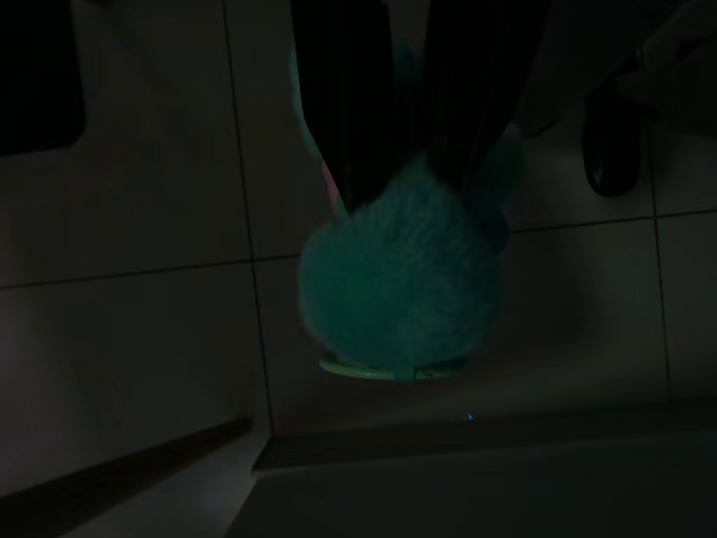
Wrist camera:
> Distance, the point at (272,358) to the point at (241,174)? (in centimeters) Roughly is fine. Tell me briefly.
approx 28cm
> Quick one: depth of the point at (259,228)? (in centimeters) Roughly is fine. Answer in a sentence.
The depth is 66cm.
> How far away does the point at (272,351) sit from the point where this was shot? (in centimeters) Roughly is fine. Answer in a sentence.
It's roughly 68cm from the lens.
> Tell me how far into the scene the point at (688,325) sits, measured from the camera. (in centimeters) Roughly is fine. Tell me briefly.
Maybe 65cm.
